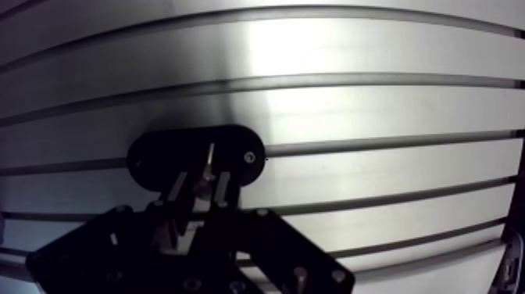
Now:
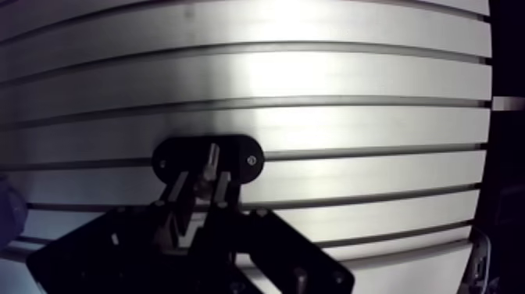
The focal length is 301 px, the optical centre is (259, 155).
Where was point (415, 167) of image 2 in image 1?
[446, 160]
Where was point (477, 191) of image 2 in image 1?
[512, 186]
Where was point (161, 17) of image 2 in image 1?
out of view
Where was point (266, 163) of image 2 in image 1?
[268, 160]
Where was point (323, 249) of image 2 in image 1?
[339, 258]
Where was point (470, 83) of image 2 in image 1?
[506, 59]
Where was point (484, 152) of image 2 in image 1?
[521, 140]
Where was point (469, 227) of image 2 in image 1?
[502, 225]
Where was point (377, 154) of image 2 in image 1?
[403, 145]
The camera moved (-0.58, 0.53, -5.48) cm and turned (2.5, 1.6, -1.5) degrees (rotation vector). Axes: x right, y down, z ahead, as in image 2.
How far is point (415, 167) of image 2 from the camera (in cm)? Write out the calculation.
Same point in image 1: (446, 160)
Lens distortion: too large to triangulate
Depth by eye ≈ 28.5 cm
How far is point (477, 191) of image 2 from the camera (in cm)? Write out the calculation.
Same point in image 1: (512, 186)
Lens distortion: too large to triangulate
Depth by eye ≈ 29.6 cm
